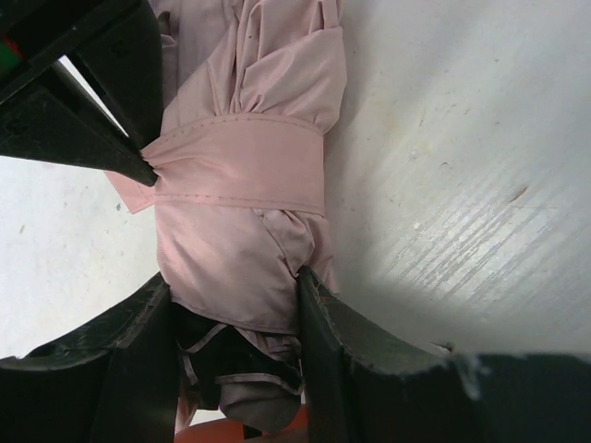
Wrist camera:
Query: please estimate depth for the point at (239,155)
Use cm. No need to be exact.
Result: Its depth is about 13cm.
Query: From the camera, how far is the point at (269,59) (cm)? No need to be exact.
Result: The camera is 13cm from the point at (269,59).
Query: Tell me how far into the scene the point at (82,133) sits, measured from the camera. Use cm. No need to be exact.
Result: Its depth is about 11cm.
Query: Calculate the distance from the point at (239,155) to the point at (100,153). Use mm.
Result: Best guess: 44mm.
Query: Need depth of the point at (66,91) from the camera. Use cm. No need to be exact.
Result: Roughly 10cm.
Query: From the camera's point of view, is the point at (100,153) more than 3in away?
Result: Yes.
